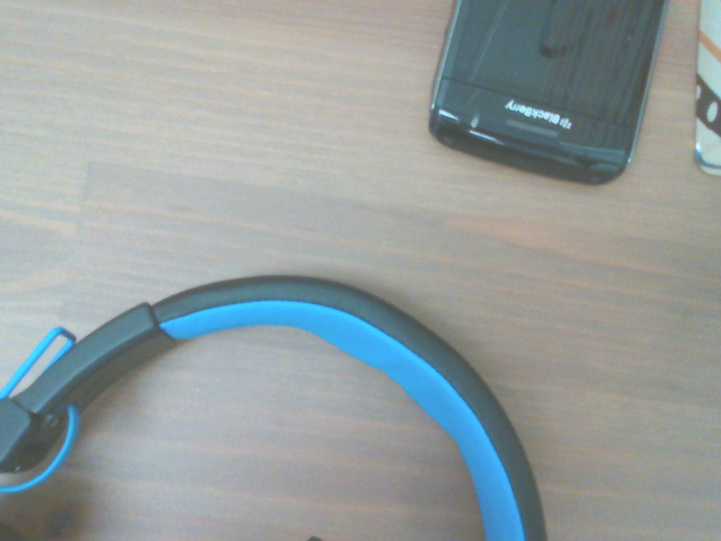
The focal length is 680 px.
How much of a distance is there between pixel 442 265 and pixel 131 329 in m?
0.08

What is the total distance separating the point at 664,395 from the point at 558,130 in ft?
0.24

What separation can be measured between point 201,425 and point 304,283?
48 millimetres

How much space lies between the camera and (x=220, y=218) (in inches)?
7.03

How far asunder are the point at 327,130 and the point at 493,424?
0.284 feet

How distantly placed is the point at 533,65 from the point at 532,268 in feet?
0.17

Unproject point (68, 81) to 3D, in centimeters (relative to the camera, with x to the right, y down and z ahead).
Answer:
(-7.7, -4.8, 18.1)

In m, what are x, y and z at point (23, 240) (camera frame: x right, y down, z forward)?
(-0.087, -0.006, 0.178)

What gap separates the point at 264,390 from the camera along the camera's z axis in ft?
0.57

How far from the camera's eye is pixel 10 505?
170 millimetres

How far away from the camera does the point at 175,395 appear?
17.4cm

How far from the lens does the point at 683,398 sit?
0.583 ft

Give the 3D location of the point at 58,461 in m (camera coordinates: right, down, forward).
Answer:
(-0.072, 0.047, 0.163)

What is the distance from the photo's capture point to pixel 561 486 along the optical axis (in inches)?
6.87

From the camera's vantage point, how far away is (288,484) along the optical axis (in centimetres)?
17.3

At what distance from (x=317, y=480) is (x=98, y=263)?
0.08m

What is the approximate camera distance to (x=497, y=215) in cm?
18.1

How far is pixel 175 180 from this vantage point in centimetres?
17.9
